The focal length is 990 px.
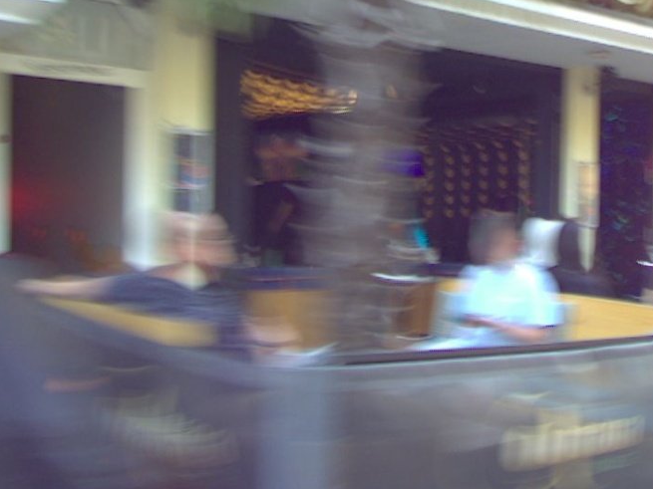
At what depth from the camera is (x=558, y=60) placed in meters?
10.6

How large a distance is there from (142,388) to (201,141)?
13479 mm

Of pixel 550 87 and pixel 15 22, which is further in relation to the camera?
pixel 550 87

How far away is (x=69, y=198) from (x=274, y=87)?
254cm

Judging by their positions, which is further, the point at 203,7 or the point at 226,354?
the point at 226,354

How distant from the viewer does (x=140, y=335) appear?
144 inches

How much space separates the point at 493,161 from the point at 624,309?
31.9 ft

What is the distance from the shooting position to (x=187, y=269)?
11.7 feet

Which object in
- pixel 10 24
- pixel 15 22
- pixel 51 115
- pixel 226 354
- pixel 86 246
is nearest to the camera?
pixel 15 22

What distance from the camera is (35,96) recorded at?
32.8 feet

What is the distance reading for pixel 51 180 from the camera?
967cm

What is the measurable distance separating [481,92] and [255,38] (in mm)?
3405

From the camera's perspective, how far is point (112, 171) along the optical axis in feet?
28.2

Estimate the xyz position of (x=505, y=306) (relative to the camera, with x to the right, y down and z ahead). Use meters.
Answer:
(0.90, 0.30, 4.93)

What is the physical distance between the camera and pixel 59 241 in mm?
9504

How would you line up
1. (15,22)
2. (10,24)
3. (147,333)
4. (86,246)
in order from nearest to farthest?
(147,333)
(15,22)
(10,24)
(86,246)

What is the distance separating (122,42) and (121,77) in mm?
256

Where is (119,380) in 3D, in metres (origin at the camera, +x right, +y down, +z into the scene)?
(-1.50, 0.96, 7.35)

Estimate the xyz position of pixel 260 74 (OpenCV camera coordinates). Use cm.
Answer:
(-67, -170, 1024)

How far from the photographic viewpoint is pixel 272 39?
9619mm

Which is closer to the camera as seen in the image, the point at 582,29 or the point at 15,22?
the point at 15,22

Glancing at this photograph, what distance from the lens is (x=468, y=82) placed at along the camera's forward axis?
12.0 metres

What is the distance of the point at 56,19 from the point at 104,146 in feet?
5.17
